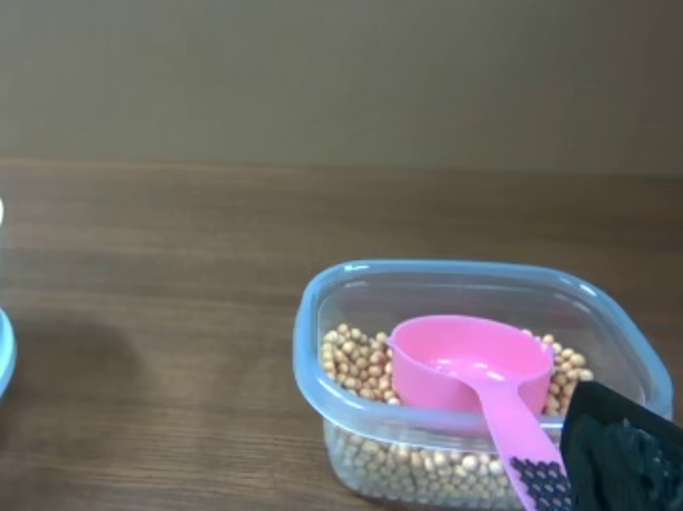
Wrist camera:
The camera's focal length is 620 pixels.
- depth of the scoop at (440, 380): 0.269 metres
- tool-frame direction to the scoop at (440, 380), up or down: Down
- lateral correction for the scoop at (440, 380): Right
